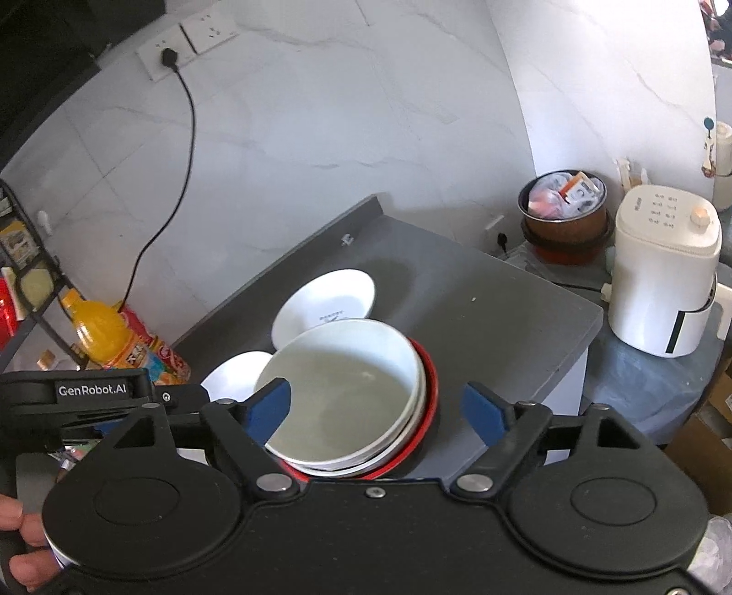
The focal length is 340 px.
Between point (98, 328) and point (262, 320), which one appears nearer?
point (98, 328)

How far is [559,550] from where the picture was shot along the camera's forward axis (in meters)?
0.035

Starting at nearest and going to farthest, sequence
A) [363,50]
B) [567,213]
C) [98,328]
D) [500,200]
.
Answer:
1. [98,328]
2. [363,50]
3. [567,213]
4. [500,200]

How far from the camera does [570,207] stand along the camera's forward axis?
2.129ft

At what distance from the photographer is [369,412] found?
0.302 meters

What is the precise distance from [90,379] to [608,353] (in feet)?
2.333

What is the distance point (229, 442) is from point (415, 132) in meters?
0.737

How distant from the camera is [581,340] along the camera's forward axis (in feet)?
1.045

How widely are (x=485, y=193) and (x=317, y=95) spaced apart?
20.17 inches

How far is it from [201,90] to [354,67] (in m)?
0.292

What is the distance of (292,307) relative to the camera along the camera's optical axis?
53.4 cm

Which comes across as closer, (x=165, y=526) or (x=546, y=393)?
(x=165, y=526)

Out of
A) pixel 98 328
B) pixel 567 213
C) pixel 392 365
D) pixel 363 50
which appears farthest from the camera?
pixel 567 213

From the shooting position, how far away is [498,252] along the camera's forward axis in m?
0.960

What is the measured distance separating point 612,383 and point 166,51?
0.986 meters

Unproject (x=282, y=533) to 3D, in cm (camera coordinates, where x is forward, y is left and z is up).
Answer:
(4.3, 1.5, -3.6)

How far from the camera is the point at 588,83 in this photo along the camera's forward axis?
568 mm

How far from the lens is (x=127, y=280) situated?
1.618 ft

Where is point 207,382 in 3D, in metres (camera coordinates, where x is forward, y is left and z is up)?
(0.468, 0.260, -0.124)

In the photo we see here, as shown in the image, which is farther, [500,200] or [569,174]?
[500,200]

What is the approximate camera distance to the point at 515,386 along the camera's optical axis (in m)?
0.317

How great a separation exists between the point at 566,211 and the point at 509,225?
286 millimetres

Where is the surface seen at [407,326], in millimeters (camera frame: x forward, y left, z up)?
(441, -39, -31)
